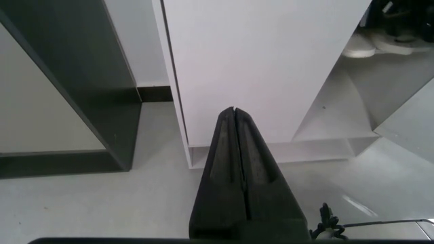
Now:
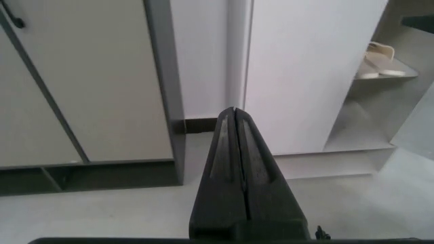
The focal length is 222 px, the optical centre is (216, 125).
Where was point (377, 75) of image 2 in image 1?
[372, 53]
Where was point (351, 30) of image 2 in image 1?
out of view
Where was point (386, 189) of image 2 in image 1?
[361, 177]
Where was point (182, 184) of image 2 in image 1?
[129, 169]
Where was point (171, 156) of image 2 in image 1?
[101, 147]
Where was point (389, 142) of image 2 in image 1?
[373, 130]
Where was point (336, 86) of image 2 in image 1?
[305, 72]
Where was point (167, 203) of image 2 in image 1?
[110, 192]
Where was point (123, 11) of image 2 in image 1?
out of view
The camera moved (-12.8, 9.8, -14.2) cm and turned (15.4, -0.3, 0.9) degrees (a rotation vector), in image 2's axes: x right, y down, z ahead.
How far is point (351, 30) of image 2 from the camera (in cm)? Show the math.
Same point in image 1: out of view, so can't triangulate
Depth: about 42.1 cm
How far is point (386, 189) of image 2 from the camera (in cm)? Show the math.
Same point in image 1: (361, 177)
Lens distortion: small
With the camera's turn undone = (361, 177) rotated by (-15.4, 0.3, -0.9) degrees = (380, 244)
Disparity in y = 244 - 189 = 55 px
Pixels from centre = 244 - 125 = 119 px
Depth = (focal length * move down - pixels from centre * move ahead) / disparity = (222 * 9.8 - 119 * (-14.2)) / 55 = (2175.6 - (-1689.8)) / 55 = 3865.4 / 55 = 70.3 cm
